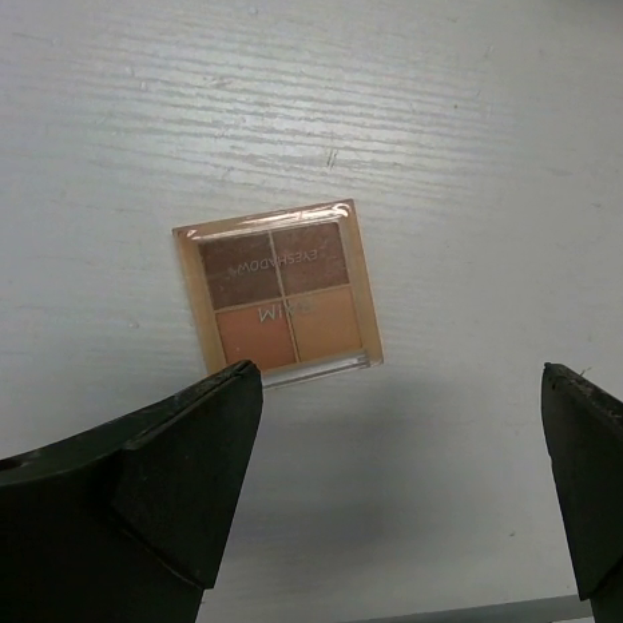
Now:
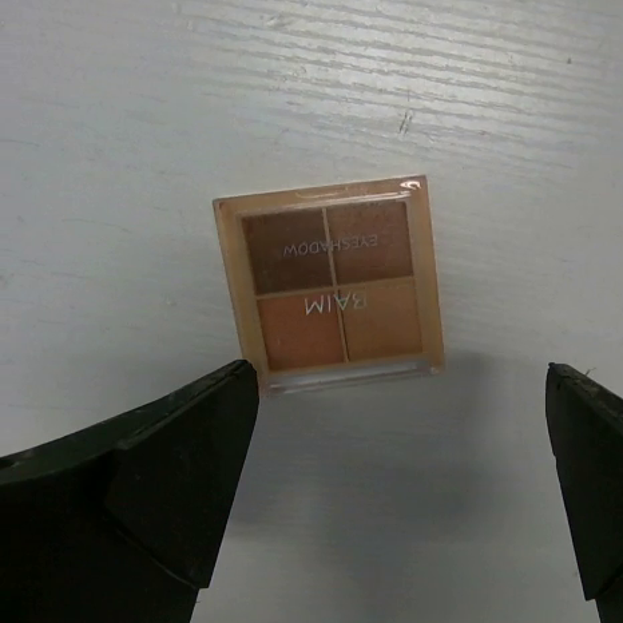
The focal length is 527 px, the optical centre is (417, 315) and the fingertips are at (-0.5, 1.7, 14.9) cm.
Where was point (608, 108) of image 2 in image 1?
[490, 141]
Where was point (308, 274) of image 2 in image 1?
[259, 288]
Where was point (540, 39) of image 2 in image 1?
[431, 90]
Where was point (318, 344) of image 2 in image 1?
[273, 348]
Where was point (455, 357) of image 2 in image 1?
[390, 351]
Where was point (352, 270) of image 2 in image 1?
[297, 281]
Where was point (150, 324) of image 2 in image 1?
[115, 345]
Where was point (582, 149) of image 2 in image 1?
[473, 173]
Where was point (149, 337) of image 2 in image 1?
[114, 357]
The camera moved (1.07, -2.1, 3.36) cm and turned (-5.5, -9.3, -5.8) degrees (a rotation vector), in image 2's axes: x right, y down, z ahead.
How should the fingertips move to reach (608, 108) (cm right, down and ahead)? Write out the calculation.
In image 1: (490, 141)
Lens distortion: small
Corrected for the turn = (490, 141) rotated by (5.5, 9.3, 5.8) degrees = (606, 88)
Parallax in y = 88 − 108 = -20 px
Pixels from centre = 88 − 315 = -227 px
Depth = (focal length × move down − pixels from centre × move ahead) / parallax = (527 × (-2.1) − (-227) × 3.36) / (-20) = (-1106.7 − (-762.72)) / (-20) = -343.98 / (-20) = 17.2 cm
Right of the camera = (x − centre x) × depth / focal length = (608 − 417) × 17.2 / 527 = 6.2 cm
Down from the camera = (y − centre y) × depth / focal length = (108 − 315) × 17.2 / 527 = -6.8 cm
From the fingertips = (right, down, depth) − fingertips = (6.2, -6.8, 17.2) − (-0.5, 1.7, 14.9) = (6.7, -8.5, 2.3) cm
Between the fingers? no
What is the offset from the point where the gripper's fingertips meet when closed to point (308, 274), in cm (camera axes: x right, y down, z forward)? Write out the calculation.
In image 1: (259, 288)
Lens distortion: small
Corrected for the turn = (259, 288) rotated by (5.5, 9.3, 5.8) degrees = (353, 227)
Parallax in y = 227 − 274 = -47 px
Pixels from centre = 227 − 315 = -88 px
Depth = (focal length × move down − pixels from centre × move ahead) / parallax = (527 × (-2.1) − (-88) × 3.36) / (-47) = (-1106.7 − (-295.68)) / (-47) = -811.02 / (-47) = 17.3 cm
Right of the camera = (x − centre x) × depth / focal length = (308 − 417) × 17.3 / 527 = -3.6 cm
Down from the camera = (y − centre y) × depth / focal length = (274 − 315) × 17.3 / 527 = -1.3 cm
From the fingertips = (right, down, depth) − fingertips = (-3.6, -1.3, 17.3) − (-0.5, 1.7, 14.9) = (-3.1, -3.0, 2.4) cm
Between the fingers? no
